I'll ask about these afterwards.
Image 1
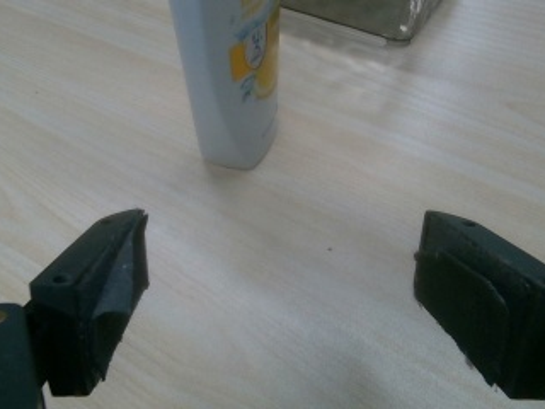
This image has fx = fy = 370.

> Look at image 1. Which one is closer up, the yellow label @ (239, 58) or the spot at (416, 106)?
the yellow label @ (239, 58)
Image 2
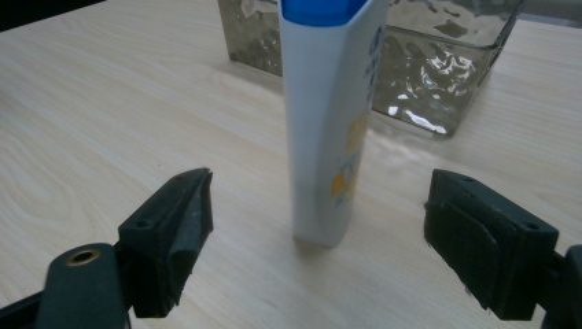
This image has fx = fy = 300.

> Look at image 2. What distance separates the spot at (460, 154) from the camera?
0.230 meters
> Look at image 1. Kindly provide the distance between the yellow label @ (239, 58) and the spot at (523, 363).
0.115 meters
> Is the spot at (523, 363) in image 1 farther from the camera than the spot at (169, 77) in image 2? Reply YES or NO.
NO
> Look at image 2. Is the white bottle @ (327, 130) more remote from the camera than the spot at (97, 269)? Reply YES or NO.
YES
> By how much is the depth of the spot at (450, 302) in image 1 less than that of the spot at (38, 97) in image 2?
0.226 meters
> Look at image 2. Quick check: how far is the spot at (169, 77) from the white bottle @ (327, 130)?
0.278 meters
